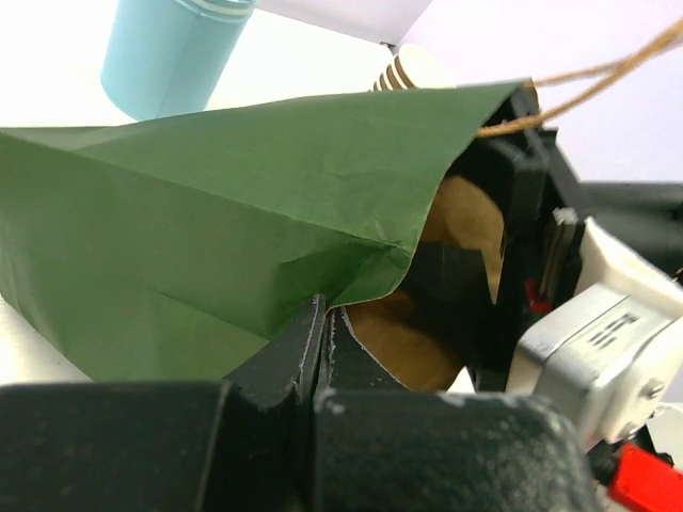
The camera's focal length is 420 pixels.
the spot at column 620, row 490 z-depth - 0.126 metres
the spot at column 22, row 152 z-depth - 0.202 metres
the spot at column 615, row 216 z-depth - 0.169 metres
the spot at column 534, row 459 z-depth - 0.030 metres
